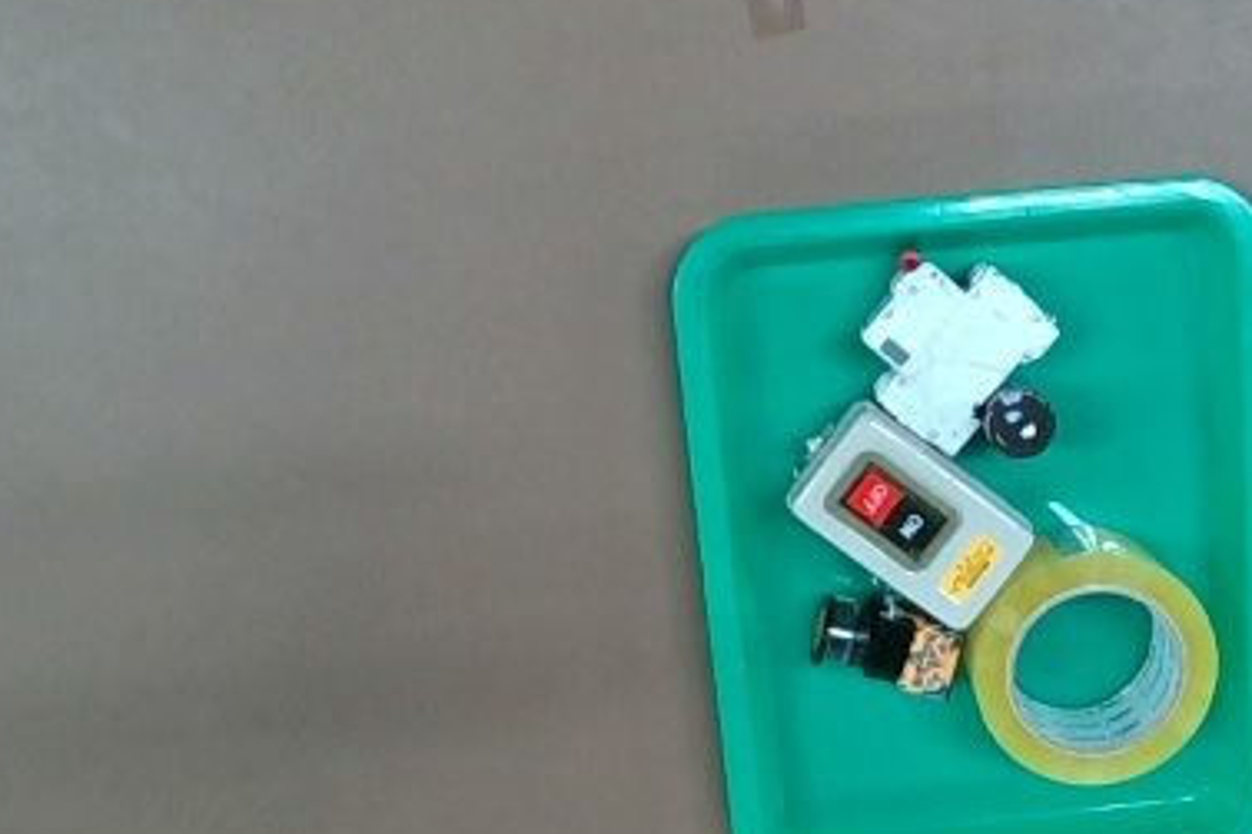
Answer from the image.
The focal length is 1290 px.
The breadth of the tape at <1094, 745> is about 11 centimeters.
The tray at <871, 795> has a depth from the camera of 64 centimeters.
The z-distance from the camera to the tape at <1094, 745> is 60 centimeters.
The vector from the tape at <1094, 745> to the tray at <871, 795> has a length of 12 centimeters.
